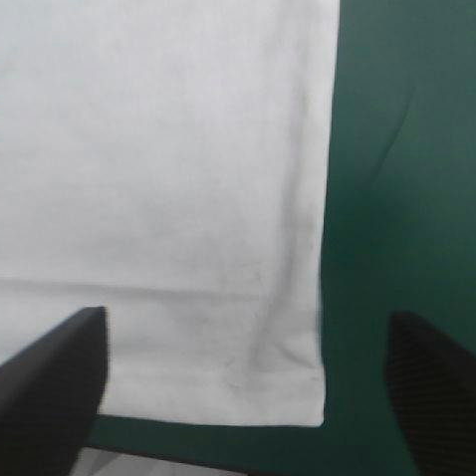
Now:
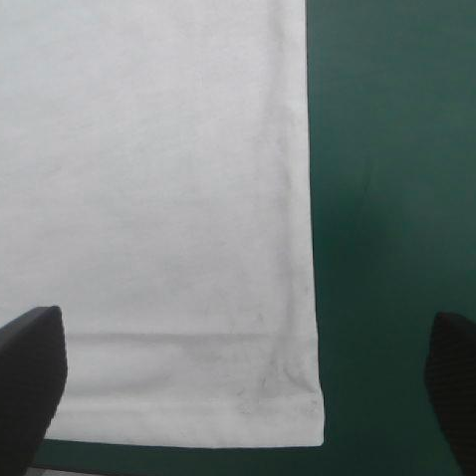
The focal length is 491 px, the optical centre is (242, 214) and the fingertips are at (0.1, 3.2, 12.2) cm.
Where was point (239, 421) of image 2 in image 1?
[226, 395]
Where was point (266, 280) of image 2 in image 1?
[266, 230]
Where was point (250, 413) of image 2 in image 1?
[239, 387]
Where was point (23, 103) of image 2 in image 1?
out of view
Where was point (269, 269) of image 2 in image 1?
[271, 217]
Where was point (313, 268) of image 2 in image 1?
[322, 224]
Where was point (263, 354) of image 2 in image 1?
[258, 320]
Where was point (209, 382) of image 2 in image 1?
[194, 348]
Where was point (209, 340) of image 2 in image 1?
[196, 298]
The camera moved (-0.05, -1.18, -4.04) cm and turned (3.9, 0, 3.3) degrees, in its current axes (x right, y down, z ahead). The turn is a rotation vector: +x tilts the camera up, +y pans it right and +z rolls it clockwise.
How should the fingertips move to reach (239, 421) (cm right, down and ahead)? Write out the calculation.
Match in image 1: (226, 395)
Lens distortion: small
Corrected for the turn = (226, 395) rotated by (-3.9, 0, -3.3) degrees = (237, 435)
Shift in y = 435 - 421 = 14 px
Pixels from centre = 435 - 214 = 221 px
Depth = (focal length × move down - pixels from centre × move ahead) / shift = (491 × (-1.18) - 221 × (-4.04)) / 14 = (-579.38 - (-892.84)) / 14 = 313.46 / 14 = 22.4 cm
Right of the camera = (x - centre x) × depth / focal length = (239 - 242) × 22.4 / 491 = -0.1 cm
Down from the camera = (y - centre y) × depth / focal length = (421 - 214) × 22.4 / 491 = 9.4 cm
Offset = (right, down, depth) - fingertips = (-0.1, 9.4, 22.4) - (0.1, 3.2, 12.2) = (-0.2, 6.2, 10.2) cm
Between the fingers? no
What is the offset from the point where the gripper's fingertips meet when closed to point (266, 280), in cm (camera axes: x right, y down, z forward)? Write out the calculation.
Match in image 1: (266, 230)
Lens distortion: small
Corrected for the turn = (266, 230) rotated by (-3.9, 0, -3.3) degrees = (268, 262)
Shift in y = 262 - 280 = -18 px
Pixels from centre = 262 - 214 = 48 px
Depth = (focal length × move down - pixels from centre × move ahead) / shift = (491 × (-1.18) - 48 × (-4.04)) / (-18) = (-579.38 - (-193.92)) / (-18) = -385.46 / (-18) = 21.4 cm
Right of the camera = (x - centre x) × depth / focal length = (266 - 242) × 21.4 / 491 = 1.0 cm
Down from the camera = (y - centre y) × depth / focal length = (280 - 214) × 21.4 / 491 = 2.9 cm
Offset = (right, down, depth) - fingertips = (1.0, 2.9, 21.4) - (0.1, 3.2, 12.2) = (0.9, -0.3, 9.2) cm
Between the fingers? no
